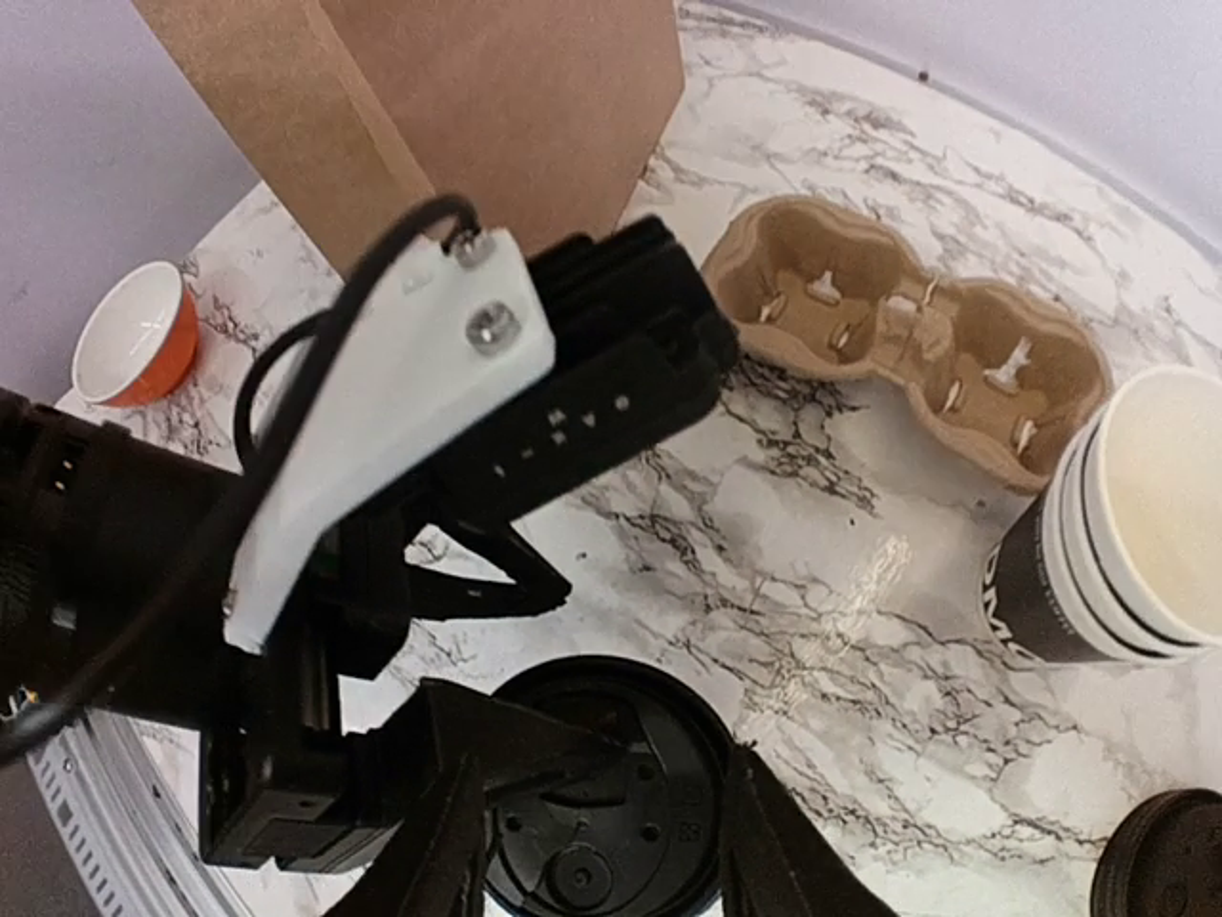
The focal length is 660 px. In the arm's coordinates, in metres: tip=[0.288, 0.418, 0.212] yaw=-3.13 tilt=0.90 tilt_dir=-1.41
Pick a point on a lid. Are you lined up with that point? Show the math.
Lid: at (621, 841)
Spot straight below the gripper: (678, 753)
Gap right in the picture ≈ -0.008 m
Gap up in the picture ≈ -0.021 m
Picture right, in the arm's axes = (cos(yaw), sin(yaw)) = (cos(-3.13), sin(-3.13)) = (-1.000, -0.012)
Picture up, in the arm's axes = (-sin(yaw), cos(yaw)) = (0.012, -1.000)
Move = gap right * picture right + gap up * picture up = -0.008 * (-1.000, -0.012) + (-0.021) * (0.012, -1.000) = (0.008, 0.021) m
New position = tip + move = (0.288, 0.418) + (0.008, 0.021) = (0.296, 0.439) m
Distance to move = sqrt(0.008^2 + 0.021^2) = 0.022 m
Lined up (within 0.02 m)? 0.022 >= 0.02, so no
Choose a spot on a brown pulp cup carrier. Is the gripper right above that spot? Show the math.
Brown pulp cup carrier: at (829, 297)
Spot straight below the gripper: (678, 753)
Gap right in the picture ≈ 0.097 m
Gap up in the picture ≈ 0.228 m
Picture right, in the arm's axes = (cos(yaw), sin(yaw)) = (cos(-3.13), sin(-3.13)) = (-1.000, -0.012)
Picture up, in the arm's axes = (-sin(yaw), cos(yaw)) = (0.012, -1.000)
Move = gap right * picture right + gap up * picture up = 0.097 * (-1.000, -0.012) + 0.228 * (0.012, -1.000) = (-0.094, -0.229) m
New position = tip + move = (0.288, 0.418) + (-0.094, -0.229) = (0.194, 0.189) m
Distance to move = sqrt((-0.094)^2 + (-0.229)^2) = 0.248 m
Lined up (within 0.02 m)? 0.248 >= 0.02, so no
